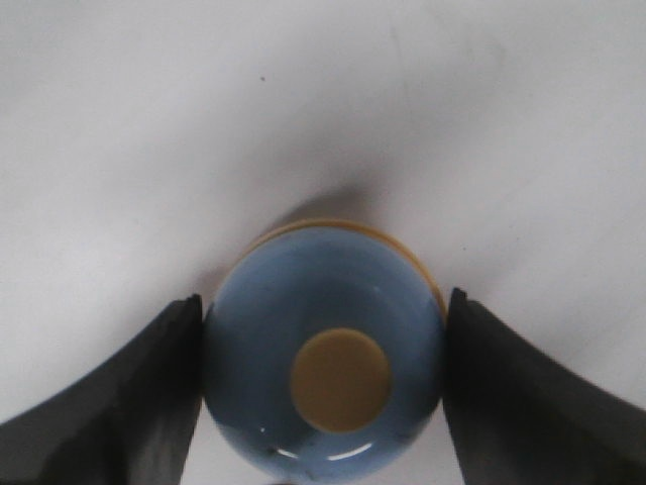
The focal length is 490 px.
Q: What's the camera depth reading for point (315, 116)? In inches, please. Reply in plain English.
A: 6.2 inches from the camera.
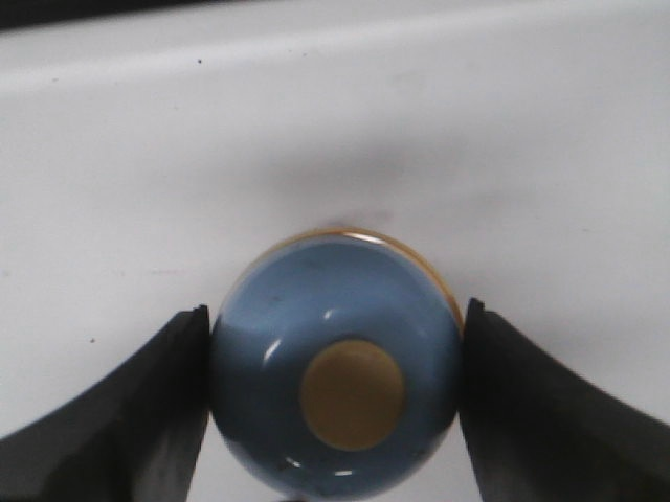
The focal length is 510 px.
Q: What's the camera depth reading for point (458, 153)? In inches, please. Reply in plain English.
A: 7.7 inches from the camera.
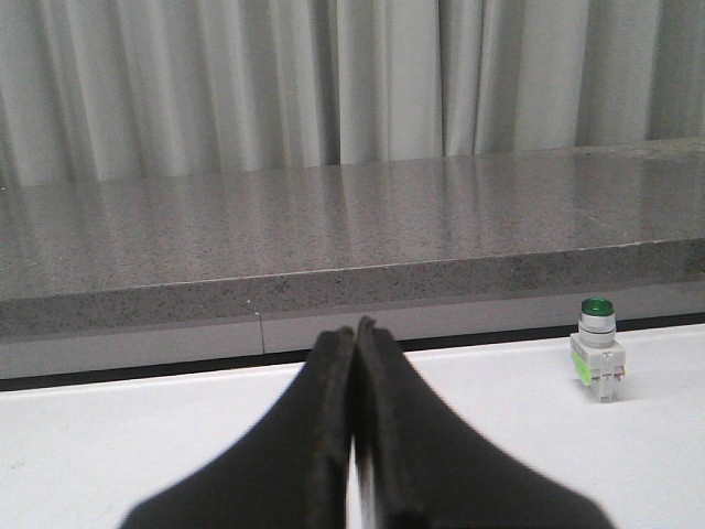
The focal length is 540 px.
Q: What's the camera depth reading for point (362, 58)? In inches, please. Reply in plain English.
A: 43.6 inches from the camera.
